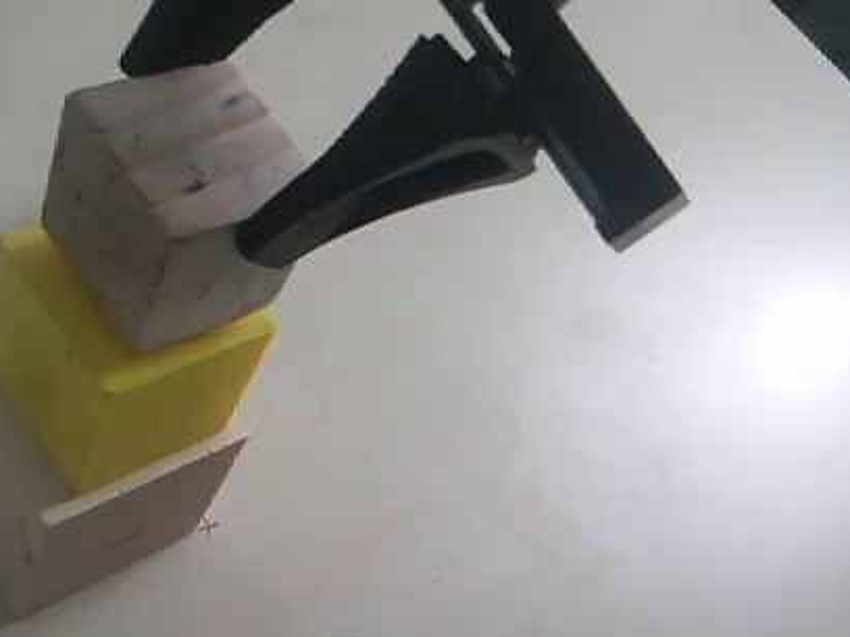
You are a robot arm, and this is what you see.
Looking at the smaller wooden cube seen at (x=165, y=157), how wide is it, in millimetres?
68
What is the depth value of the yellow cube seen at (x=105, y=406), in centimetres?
28.0
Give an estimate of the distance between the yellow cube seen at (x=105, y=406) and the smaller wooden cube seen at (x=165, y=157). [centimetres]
7.0
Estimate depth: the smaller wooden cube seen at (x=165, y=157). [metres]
0.252
